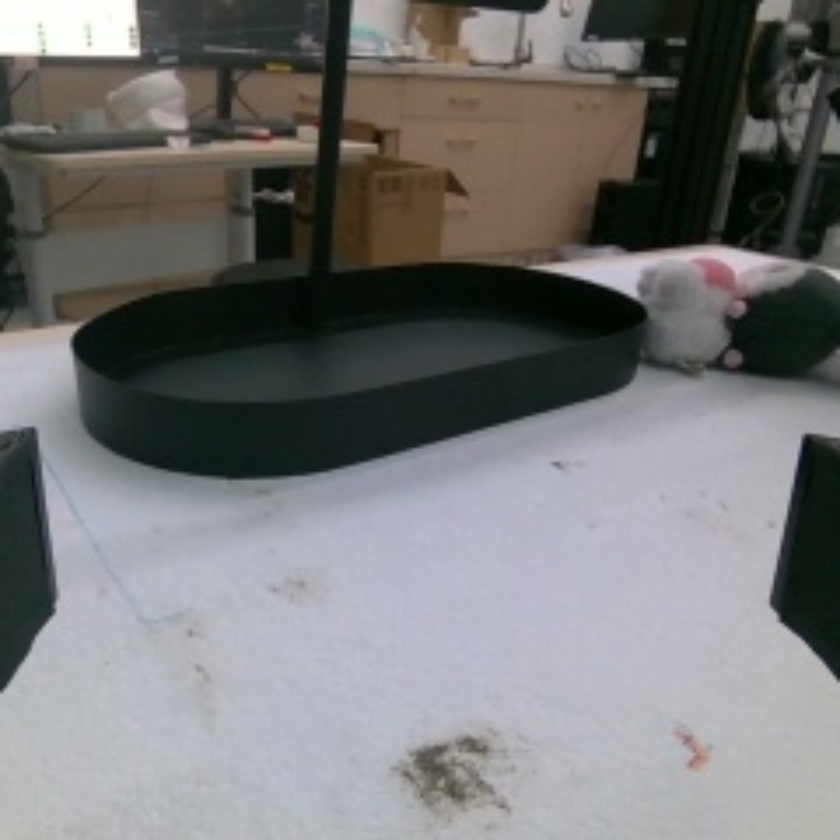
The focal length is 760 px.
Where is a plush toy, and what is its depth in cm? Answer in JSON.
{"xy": [761, 323], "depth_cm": 38.3}
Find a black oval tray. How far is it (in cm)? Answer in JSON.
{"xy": [278, 376], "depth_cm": 36.9}
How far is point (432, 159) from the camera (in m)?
2.79
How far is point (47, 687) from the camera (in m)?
0.18
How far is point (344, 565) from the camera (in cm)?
23.0
